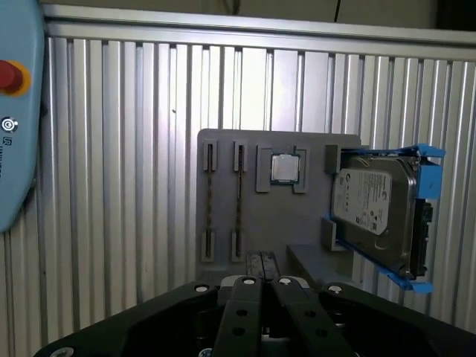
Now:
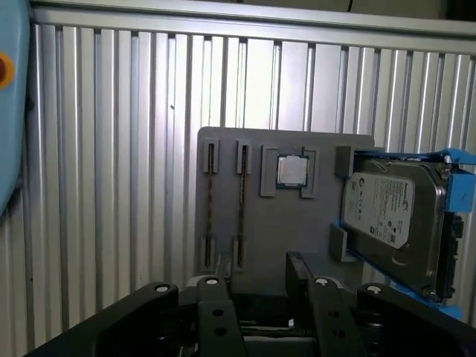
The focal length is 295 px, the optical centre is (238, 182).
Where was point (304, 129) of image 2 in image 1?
[296, 130]
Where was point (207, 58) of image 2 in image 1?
[205, 66]
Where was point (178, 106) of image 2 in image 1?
[179, 110]
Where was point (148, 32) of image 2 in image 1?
[151, 43]
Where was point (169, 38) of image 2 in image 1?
[170, 48]
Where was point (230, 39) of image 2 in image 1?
[226, 48]
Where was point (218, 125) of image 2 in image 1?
[216, 127]
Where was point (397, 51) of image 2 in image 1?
[380, 57]
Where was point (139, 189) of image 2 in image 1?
[144, 187]
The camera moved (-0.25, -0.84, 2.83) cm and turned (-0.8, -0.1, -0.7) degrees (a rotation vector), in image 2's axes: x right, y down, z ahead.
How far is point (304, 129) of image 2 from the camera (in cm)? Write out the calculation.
Same point in image 1: (296, 130)
Lens distortion: small
With the camera's turn undone = (296, 130) rotated by (0.8, 0.1, 0.7) degrees = (297, 126)
Parallax in x = 297 − 304 = -7 px, too small to triangulate
Depth by eye ≈ 34.3 cm
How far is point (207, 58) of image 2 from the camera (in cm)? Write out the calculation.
Same point in image 1: (205, 66)
Lens distortion: small
With the camera's turn undone = (205, 66) rotated by (0.8, 0.1, 0.7) degrees = (207, 61)
Parallax in y = 61 − 58 = 3 px, too small to triangulate
Depth by eye ≈ 32.8 cm
